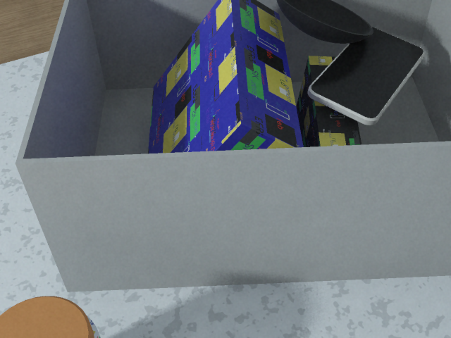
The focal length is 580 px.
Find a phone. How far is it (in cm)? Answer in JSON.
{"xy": [366, 76], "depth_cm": 55.5}
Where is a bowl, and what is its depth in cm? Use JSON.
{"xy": [328, 16], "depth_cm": 62.8}
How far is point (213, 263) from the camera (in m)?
0.514
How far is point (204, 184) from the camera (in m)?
0.440
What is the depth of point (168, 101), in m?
0.616
